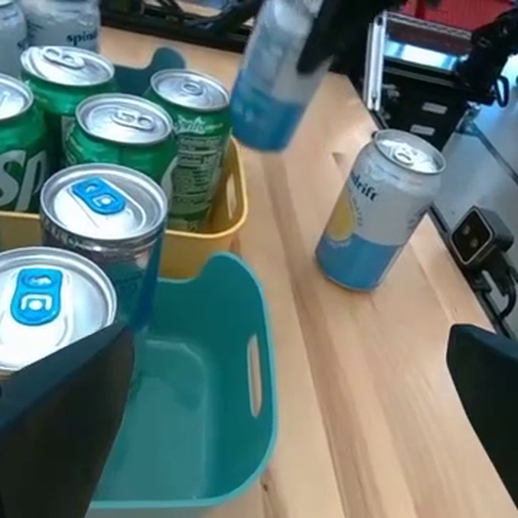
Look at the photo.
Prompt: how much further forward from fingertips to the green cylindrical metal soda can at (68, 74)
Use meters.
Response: About 0.223 meters

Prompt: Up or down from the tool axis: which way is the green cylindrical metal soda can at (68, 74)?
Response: Up

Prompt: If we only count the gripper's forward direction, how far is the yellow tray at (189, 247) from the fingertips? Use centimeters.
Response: About 18.2 centimeters

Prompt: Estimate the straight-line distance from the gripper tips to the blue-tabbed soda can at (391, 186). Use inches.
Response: About 9.7 inches

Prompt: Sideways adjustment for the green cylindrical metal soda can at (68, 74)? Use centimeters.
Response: Left 13.1 centimeters

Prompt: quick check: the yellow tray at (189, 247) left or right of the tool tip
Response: Left

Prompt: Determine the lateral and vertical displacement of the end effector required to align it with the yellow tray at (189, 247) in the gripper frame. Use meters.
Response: Left 0.053 meters; down 0.035 meters

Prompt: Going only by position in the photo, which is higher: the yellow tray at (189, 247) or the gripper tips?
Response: The yellow tray at (189, 247)

